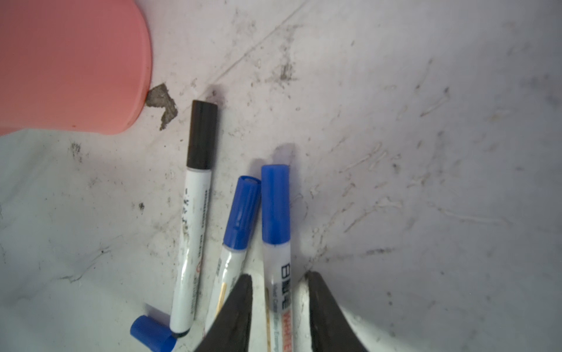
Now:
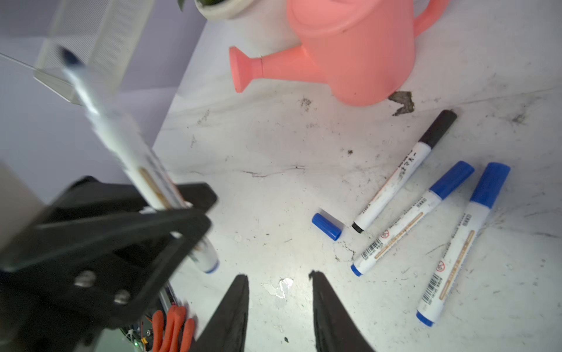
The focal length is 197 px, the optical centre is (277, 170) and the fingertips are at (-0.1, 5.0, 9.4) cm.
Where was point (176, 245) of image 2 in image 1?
out of view
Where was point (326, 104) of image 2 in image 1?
[94, 143]
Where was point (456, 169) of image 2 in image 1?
[237, 196]
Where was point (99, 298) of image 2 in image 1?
out of view
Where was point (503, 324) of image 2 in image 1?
out of view
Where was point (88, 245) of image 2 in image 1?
out of view
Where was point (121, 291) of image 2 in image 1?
out of view
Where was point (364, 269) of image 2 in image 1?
out of view
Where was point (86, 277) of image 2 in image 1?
out of view
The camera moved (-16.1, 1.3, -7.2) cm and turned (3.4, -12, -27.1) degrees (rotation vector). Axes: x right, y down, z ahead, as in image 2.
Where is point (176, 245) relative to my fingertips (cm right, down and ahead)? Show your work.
Same point in image 1: out of view, so can't triangulate
Depth: about 10.8 cm
Right of the camera: about -5.6 cm
Down from the camera: about 3.8 cm
From the fingertips = (right, down, depth) - fingertips = (-5.6, 3.8, 10.8) - (-0.1, 5.0, 9.4) = (-5.5, -1.2, 1.4) cm
Would the fingertips close on that exact spot? no
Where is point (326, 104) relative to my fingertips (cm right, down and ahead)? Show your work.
Same point in image 1: (94, 143)
Lens distortion: small
Without the rotation = (94, 143) rotated by (-3.4, 12, 27.1) degrees = (184, 98)
Disparity in x = 184 - 326 = -142 px
Pixels from centre = 184 - 277 = -93 px
Depth = (focal length * move right - pixels from centre * move ahead) / disparity = (197 * (-16.1) - (-93) * (-7.2)) / (-142) = (-3171.7 - 669.6) / (-142) = -3841.3 / (-142) = 27.1 cm
Right of the camera: about 6.6 cm
Down from the camera: about -8.4 cm
From the fingertips = (right, down, depth) - fingertips = (6.6, -8.4, 27.1) - (-0.1, 5.0, 9.4) = (6.7, -13.4, 17.7) cm
Would the fingertips close on that exact spot? no
